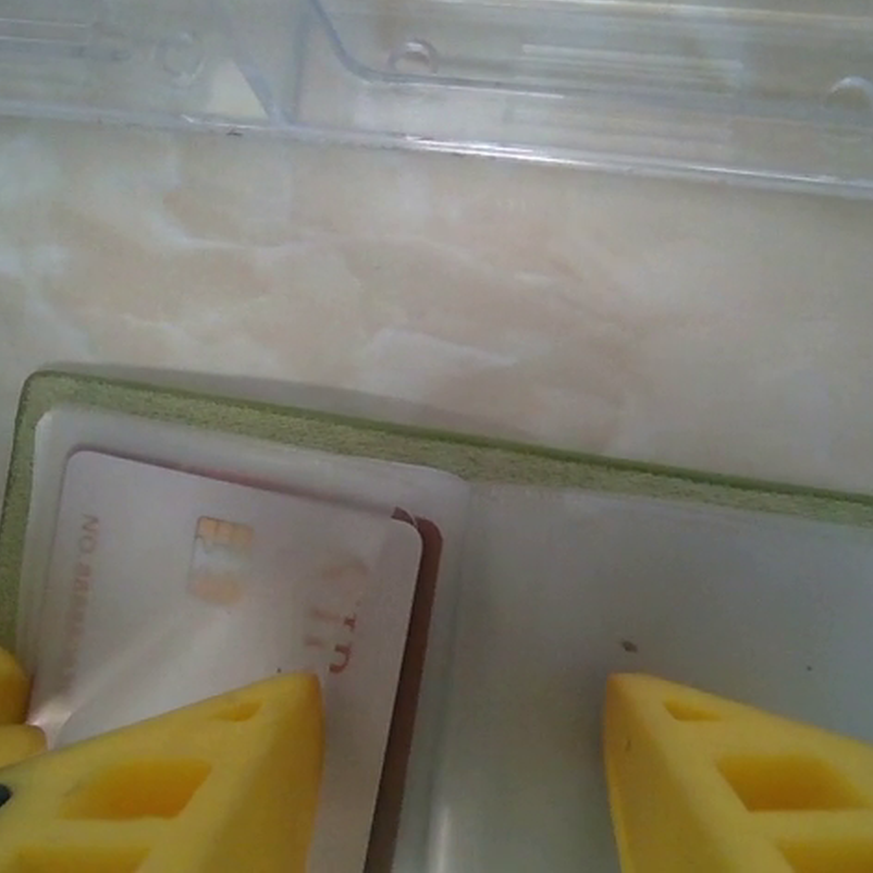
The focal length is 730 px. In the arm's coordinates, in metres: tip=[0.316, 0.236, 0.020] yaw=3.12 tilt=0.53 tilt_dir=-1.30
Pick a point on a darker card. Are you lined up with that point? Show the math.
Darker card: pixel (430, 596)
Spot straight below the gripper: (476, 687)
Offset right in the image: about -0.007 m
Offset up in the image: about 0.013 m
Image right, in the arm's axes = (cos(yaw), sin(yaw)) = (cos(3.12), sin(3.12)) = (-1.000, 0.022)
Image up, in the arm's axes = (-sin(yaw), cos(yaw)) = (-0.022, -1.000)
Move = offset right * image right + offset up * image up = -0.007 * (-1.000, 0.022) + 0.013 * (-0.022, -1.000) = (0.007, -0.013) m
Goal = tip + move = (0.316, 0.236) + (0.007, -0.013) = (0.323, 0.223) m
Length of the move = sqrt(0.007^2 + (-0.013)^2) = 0.015 m
Lined up (within 0.02 m)? 0.015 < 0.02, so yes
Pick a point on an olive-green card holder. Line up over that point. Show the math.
Olive-green card holder: pixel (515, 468)
Spot straight below the gripper: (476, 687)
Offset right in the image: about 0.005 m
Offset up in the image: about 0.031 m
Image right, in the arm's axes = (cos(yaw), sin(yaw)) = (cos(3.12), sin(3.12)) = (-1.000, 0.022)
Image up, in the arm's axes = (-sin(yaw), cos(yaw)) = (-0.022, -1.000)
Move = offset right * image right + offset up * image up = 0.005 * (-1.000, 0.022) + 0.031 * (-0.022, -1.000) = (-0.006, -0.031) m
Goal = tip + move = (0.316, 0.236) + (-0.006, -0.031) = (0.310, 0.205) m
Length of the move = sqrt((-0.006)^2 + (-0.031)^2) = 0.032 m
Lined up before the move (within 0.02 m)? 0.032 >= 0.02, so no
